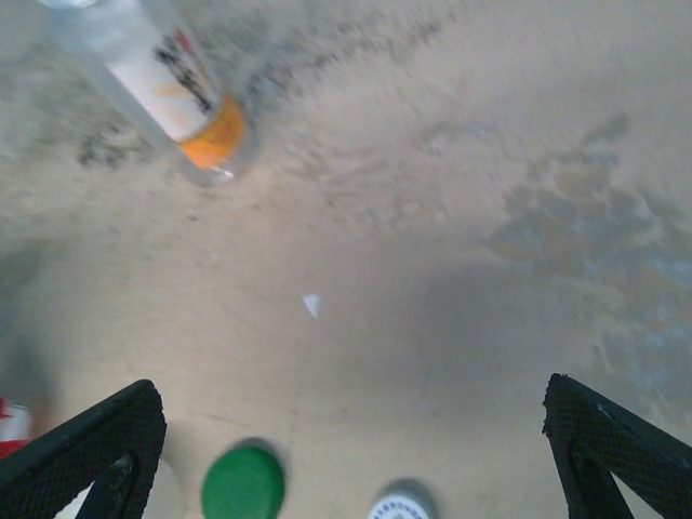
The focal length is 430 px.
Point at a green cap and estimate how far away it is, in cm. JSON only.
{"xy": [242, 484], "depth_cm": 20.2}
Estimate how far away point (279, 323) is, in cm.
24.2
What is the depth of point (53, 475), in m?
0.063
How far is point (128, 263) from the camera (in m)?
0.282
